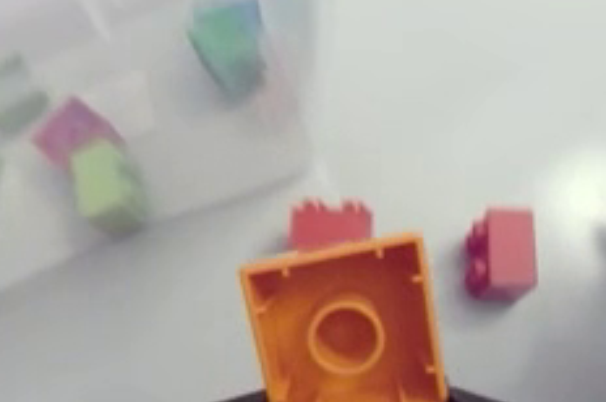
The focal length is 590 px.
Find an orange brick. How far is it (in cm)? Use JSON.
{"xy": [338, 301], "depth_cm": 10.5}
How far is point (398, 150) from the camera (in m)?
0.269
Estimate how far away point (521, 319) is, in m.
0.246
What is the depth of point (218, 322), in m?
0.248
